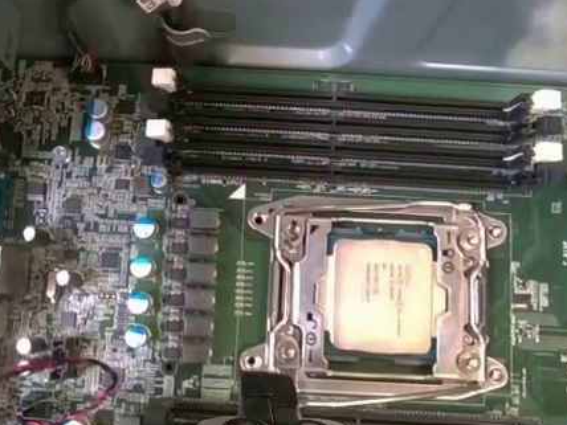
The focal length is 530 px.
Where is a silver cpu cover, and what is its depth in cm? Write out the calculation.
Position in the image: (359, 287)
Edge pixels: (269, 298), (483, 307)
Span in pixels = sqrt((483 - 269)**2 + (307 - 298)**2) = 214 px
True span ~ 8.1 cm
Depth = focal length * true span / span in pixels = 530 * 8.1 / 214 = 20.1 cm
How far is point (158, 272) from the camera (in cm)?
20.4
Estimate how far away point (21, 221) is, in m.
0.21
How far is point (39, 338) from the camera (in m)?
0.20
